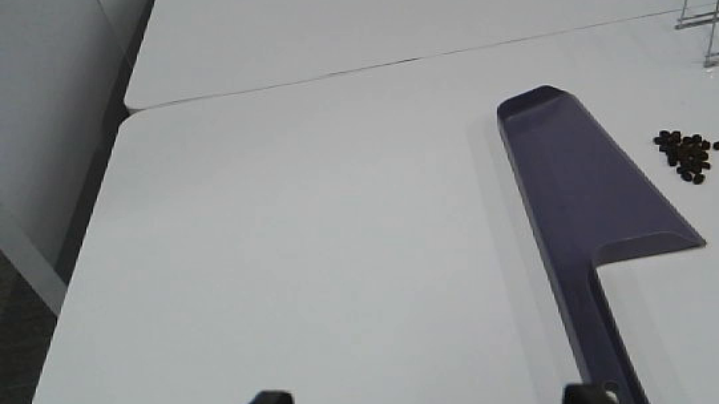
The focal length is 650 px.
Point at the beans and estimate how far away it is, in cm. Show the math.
Location: (689, 154)
Edges: (656, 145), (710, 164)
Size in the image = √((710 - 656)² + (164 - 145)²) = 57 px
True size ≈ 4.6 cm
Distance from the camera = focal length · true size / size in the image = 650 · 4.6 / 57 = 52.5 cm
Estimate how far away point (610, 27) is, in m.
0.693
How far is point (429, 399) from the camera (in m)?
0.421
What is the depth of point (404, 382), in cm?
43.2
